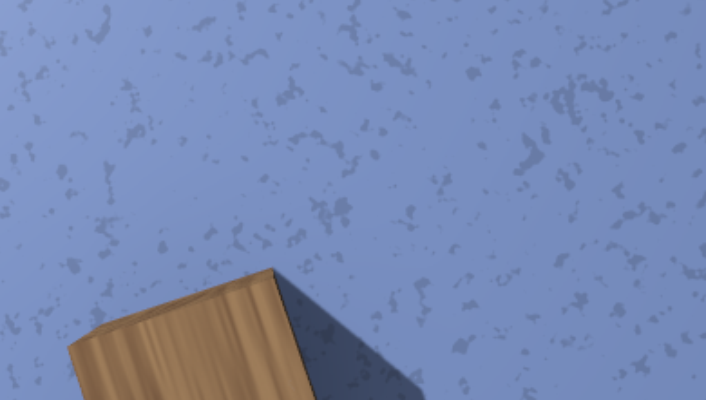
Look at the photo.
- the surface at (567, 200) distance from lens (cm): 26.8
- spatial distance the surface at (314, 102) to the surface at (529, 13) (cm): 5.9
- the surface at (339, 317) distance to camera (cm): 26.3
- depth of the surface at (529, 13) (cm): 26.8
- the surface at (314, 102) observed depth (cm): 26.3
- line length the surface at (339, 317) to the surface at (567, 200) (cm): 6.5
